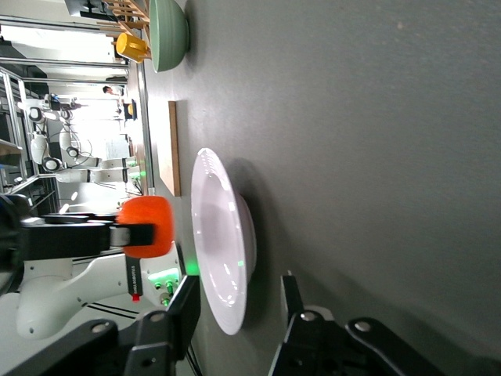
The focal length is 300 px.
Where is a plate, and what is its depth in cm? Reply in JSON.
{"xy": [223, 244], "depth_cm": 40.1}
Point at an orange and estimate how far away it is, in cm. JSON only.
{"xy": [147, 207], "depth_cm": 37.3}
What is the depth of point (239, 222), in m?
0.265
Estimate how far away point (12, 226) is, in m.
0.294
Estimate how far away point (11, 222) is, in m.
0.294
